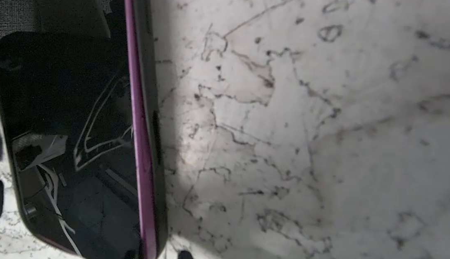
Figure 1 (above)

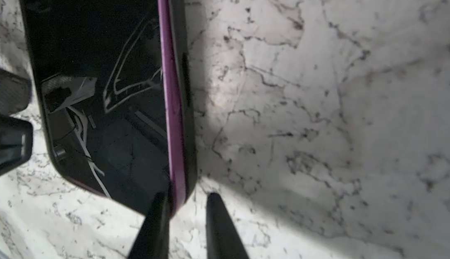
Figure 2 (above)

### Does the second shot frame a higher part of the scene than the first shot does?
No

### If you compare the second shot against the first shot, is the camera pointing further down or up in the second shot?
Down

